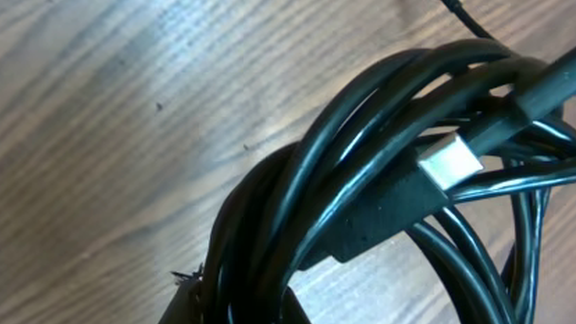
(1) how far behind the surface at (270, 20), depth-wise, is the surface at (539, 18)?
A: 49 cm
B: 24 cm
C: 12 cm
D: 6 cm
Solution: D: 6 cm
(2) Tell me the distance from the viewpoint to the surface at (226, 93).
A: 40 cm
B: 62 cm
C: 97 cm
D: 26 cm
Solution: D: 26 cm
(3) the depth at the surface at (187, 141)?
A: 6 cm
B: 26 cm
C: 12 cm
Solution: B: 26 cm
